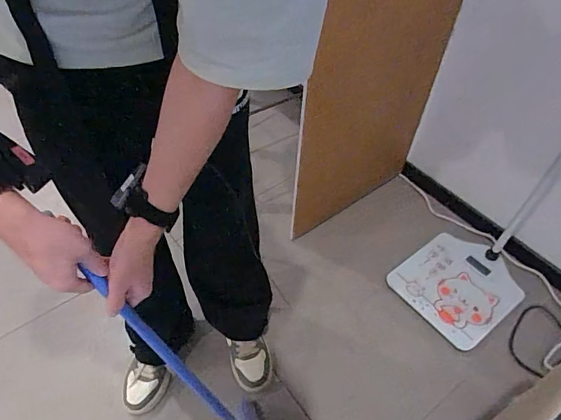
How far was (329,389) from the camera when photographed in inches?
42.29

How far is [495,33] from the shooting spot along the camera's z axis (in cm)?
116.3

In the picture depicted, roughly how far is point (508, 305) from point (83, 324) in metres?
1.13

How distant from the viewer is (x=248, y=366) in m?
1.02

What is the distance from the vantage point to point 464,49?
49.13 inches

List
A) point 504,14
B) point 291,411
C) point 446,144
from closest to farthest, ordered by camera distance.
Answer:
point 291,411, point 504,14, point 446,144

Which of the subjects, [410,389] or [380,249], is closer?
[410,389]

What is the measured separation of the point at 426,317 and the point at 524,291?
1.009ft

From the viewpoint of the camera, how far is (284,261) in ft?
4.28

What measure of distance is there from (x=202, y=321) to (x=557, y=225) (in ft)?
3.51

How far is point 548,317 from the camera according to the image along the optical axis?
117.3 centimetres

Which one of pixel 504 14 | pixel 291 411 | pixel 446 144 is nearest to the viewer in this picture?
pixel 291 411

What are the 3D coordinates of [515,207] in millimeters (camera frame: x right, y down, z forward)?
(620, -7, 1160)

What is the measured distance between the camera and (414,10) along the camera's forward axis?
1027 millimetres

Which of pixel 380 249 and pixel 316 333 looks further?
pixel 380 249

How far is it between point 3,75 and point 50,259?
0.935 ft

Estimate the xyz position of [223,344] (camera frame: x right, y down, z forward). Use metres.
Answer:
(-0.145, 0.341, 1.074)

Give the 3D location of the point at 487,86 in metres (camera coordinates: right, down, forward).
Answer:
(0.560, -0.336, 1.182)

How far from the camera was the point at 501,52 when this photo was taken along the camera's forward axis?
1.14m

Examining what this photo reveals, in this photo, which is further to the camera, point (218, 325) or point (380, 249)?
point (380, 249)

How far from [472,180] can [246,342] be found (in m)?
0.79

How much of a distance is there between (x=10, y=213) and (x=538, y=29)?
1.17 m

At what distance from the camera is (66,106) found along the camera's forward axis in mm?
549
